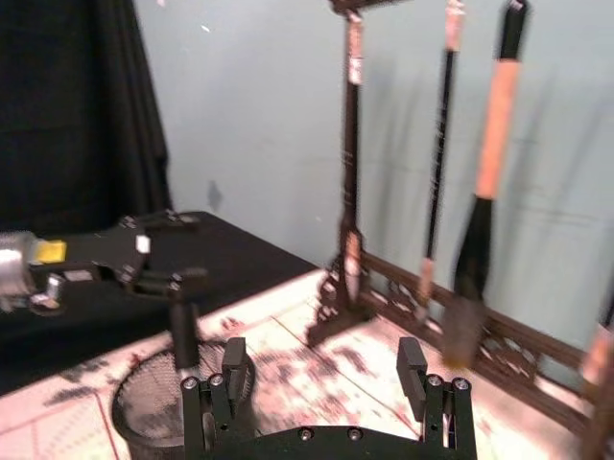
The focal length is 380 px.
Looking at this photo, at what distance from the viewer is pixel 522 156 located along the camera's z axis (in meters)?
0.342

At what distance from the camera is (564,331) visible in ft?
1.139

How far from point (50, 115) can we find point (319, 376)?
83.4 centimetres

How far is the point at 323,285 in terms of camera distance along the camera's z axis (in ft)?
1.323

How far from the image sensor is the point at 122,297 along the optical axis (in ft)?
1.699

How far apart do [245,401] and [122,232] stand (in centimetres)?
24.6

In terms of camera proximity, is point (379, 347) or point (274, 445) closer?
point (274, 445)

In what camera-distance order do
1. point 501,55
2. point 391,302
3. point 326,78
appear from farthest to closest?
point 326,78 → point 391,302 → point 501,55

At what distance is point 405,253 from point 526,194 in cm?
16.3

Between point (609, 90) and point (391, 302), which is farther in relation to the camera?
point (391, 302)

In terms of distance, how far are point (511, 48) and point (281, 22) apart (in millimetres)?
409

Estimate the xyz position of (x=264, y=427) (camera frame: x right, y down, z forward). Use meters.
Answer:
(-0.034, 0.167, 0.317)

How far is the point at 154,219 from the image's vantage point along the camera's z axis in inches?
15.42

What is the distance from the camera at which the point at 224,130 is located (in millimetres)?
730

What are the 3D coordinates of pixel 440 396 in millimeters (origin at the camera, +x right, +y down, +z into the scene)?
(48, 59, 132)

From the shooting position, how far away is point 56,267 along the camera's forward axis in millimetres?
327

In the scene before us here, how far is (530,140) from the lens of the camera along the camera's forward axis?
0.334 m

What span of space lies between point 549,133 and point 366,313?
259 millimetres

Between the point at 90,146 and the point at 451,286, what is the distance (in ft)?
2.990

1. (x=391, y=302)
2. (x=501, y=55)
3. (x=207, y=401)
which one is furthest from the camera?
(x=391, y=302)

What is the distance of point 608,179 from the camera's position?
0.977ft

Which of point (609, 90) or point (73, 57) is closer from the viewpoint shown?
point (609, 90)

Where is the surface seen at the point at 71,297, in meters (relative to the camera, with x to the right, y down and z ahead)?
(-0.322, 0.093, 0.518)
